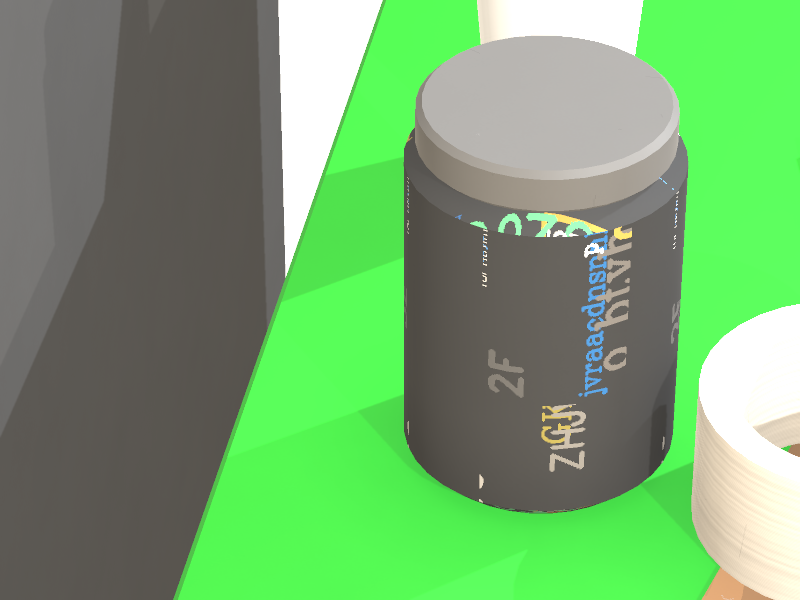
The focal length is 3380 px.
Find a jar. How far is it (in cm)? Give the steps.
Location: (542, 272)
Edges: (546, 36), (546, 512)
Apparent size = 512 - 36 = 476 px
Actual size ≈ 14.8 cm
Distance from the camera = focal length × actual size / apparent size = 3380 × 14.8 / 476 = 105.1 cm
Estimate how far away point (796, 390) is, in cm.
107.8
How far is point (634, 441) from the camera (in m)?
1.054
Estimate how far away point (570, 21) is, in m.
1.161
